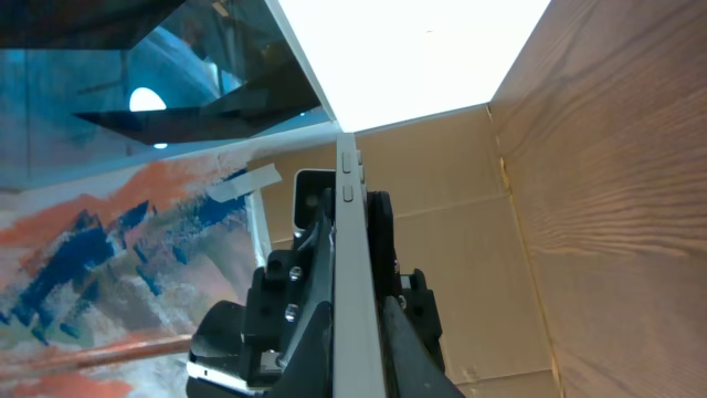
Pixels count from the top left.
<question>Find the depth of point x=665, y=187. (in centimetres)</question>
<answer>35.2 cm</answer>
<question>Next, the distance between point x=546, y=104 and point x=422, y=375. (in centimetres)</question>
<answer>60.7 cm</answer>
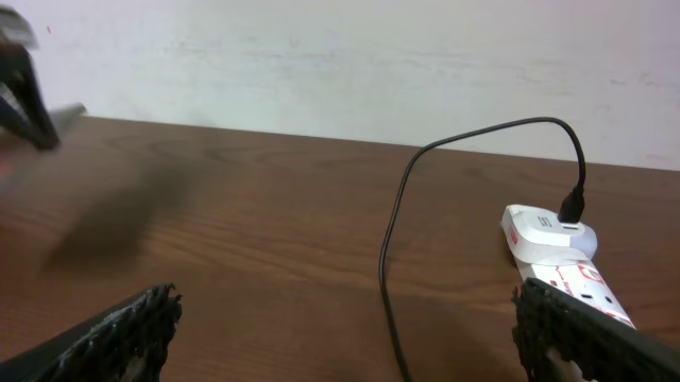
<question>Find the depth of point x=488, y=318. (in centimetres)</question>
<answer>29.9 cm</answer>
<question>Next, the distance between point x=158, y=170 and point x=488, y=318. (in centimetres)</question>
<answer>48.7 cm</answer>
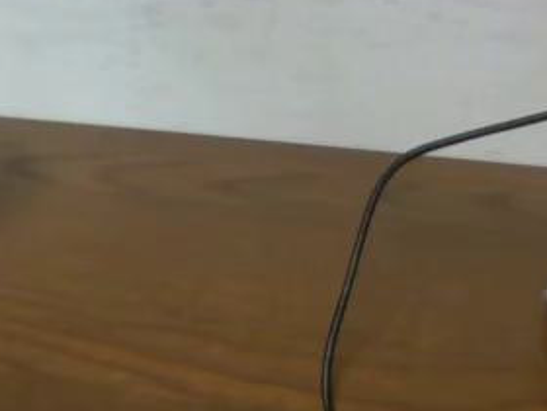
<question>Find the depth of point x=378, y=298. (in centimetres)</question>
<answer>41.5 cm</answer>
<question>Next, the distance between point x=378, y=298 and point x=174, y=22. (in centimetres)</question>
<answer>33.5 cm</answer>
